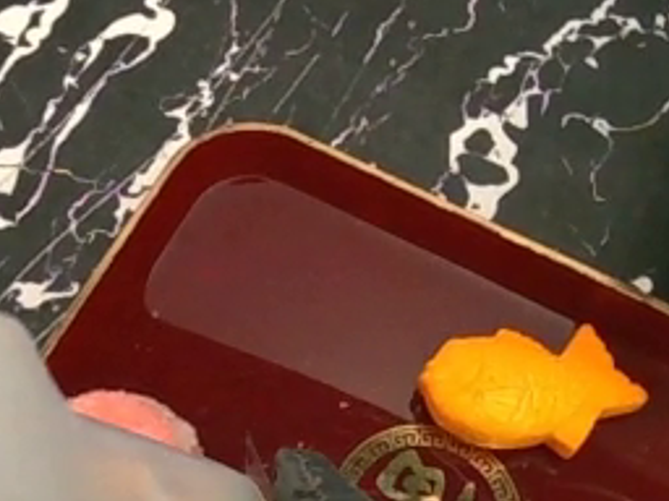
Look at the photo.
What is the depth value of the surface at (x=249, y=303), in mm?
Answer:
358 mm from the camera.
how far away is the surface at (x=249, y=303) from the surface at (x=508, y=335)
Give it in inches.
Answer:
About 3.1 in apart.
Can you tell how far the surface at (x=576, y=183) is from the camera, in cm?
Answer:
I'd estimate 38.7 cm.
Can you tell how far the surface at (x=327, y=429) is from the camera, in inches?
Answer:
About 13.4 in.
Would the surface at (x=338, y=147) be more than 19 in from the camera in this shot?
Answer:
no
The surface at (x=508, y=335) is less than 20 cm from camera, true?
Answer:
no
